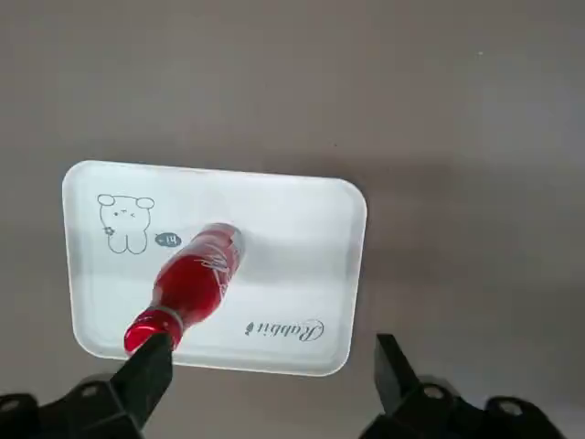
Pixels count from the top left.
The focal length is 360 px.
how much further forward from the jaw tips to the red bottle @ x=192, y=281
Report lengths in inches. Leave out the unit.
4
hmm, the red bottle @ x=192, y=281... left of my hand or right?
left
